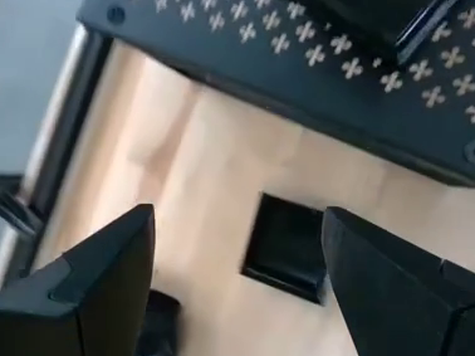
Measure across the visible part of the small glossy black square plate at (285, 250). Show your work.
Real size: about 6.1 cm
Opposite edges: (280, 288), (303, 207)
Apparent size = sqrt((303 - 280)^2 + (288 - 207)^2) = 84 px
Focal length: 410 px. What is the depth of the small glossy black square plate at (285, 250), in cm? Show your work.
Depth = focal length * real size / apparent size = 410 * 6.1 / 84 = 29.8 cm
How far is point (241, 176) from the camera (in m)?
0.32
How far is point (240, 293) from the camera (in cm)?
31.4
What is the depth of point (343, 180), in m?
0.29
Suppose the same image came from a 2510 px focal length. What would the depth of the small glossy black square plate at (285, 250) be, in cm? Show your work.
Depth = focal length * real size / apparent size = 2510 * 6.1 / 84 = 182.3 cm
